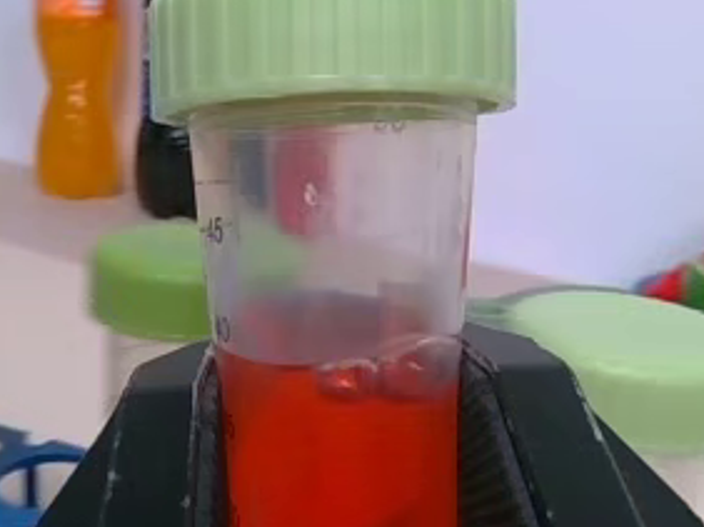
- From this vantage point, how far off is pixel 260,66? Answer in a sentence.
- It's 7.9cm away.
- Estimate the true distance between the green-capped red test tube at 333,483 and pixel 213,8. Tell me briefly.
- Approximately 4.2cm.
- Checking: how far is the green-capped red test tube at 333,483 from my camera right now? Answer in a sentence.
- The green-capped red test tube at 333,483 sits about 8.8cm away.
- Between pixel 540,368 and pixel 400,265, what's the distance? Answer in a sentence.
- My estimate is 1.7cm.
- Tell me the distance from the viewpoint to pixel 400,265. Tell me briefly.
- Estimated at 8.6cm.
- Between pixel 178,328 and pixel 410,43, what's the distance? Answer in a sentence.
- That's roughly 8.8cm.
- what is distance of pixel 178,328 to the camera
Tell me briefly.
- Roughly 15.7cm from the viewpoint.
